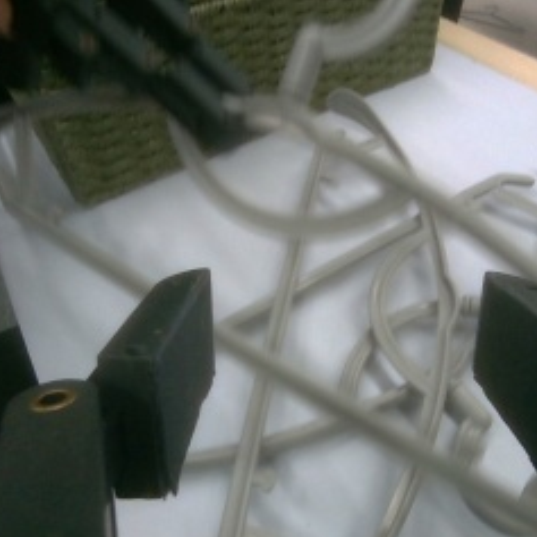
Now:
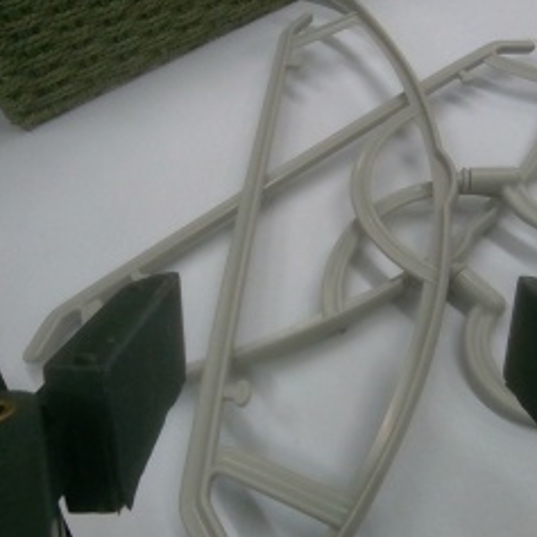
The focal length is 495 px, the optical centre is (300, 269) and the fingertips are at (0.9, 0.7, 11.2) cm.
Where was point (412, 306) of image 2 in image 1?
[415, 415]
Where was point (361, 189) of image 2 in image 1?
[378, 300]
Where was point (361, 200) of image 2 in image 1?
[376, 310]
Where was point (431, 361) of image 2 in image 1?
[430, 457]
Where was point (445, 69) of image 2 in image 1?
[456, 196]
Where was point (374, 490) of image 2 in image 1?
out of view
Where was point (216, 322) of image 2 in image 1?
[249, 412]
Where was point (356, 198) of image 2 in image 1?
[373, 308]
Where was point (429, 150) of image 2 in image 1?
[437, 272]
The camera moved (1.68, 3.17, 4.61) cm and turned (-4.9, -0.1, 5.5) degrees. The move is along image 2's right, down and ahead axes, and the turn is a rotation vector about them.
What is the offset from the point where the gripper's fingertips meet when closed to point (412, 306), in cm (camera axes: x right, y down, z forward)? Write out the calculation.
Match in image 1: (415, 415)
Lens distortion: small
Corrected for the turn = (415, 415) rotated by (4.9, 0.1, -5.5) degrees = (425, 359)
Disparity in y = 359 - 306 = 53 px
Pixels from centre = 359 - 269 = 90 px
Depth = (focal length * move down - pixels from centre * move ahead) / disparity = (495 * 3.17 - 90 * 4.61) / 53 = (1569.15 - 414.9) / 53 = 1154.25 / 53 = 21.8 cm
Right of the camera = (x - centre x) * depth / focal length = (412 - 300) * 21.8 / 495 = 4.9 cm
Down from the camera = (y - centre y) * depth / focal length = (306 - 269) * 21.8 / 495 = 1.6 cm
From the fingertips = (right, down, depth) - fingertips = (4.9, 1.6, 21.8) - (0.9, 0.7, 11.2) = (4.0, 0.9, 10.6) cm
Between the fingers? no
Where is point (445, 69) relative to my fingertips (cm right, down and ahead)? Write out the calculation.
Match in image 1: (456, 196)
Lens distortion: small
Corrected for the turn = (456, 196) rotated by (4.9, 0.1, -5.5) degrees = (450, 137)
Disparity in y = 137 - 69 = 68 px
Pixels from centre = 137 - 269 = -132 px
Depth = (focal length * move down - pixels from centre * move ahead) / disparity = (495 * 3.17 - (-132) * 4.61) / 68 = (1569.15 - (-608.52)) / 68 = 2177.67 / 68 = 32.0 cm
Right of the camera ~ 9.5 cm
Down from the camera ~ -13.1 cm
From the fingertips = (right, down, depth) - fingertips = (9.5, -13.1, 32.0) - (0.9, 0.7, 11.2) = (8.6, -13.8, 20.8) cm
Between the fingers? no
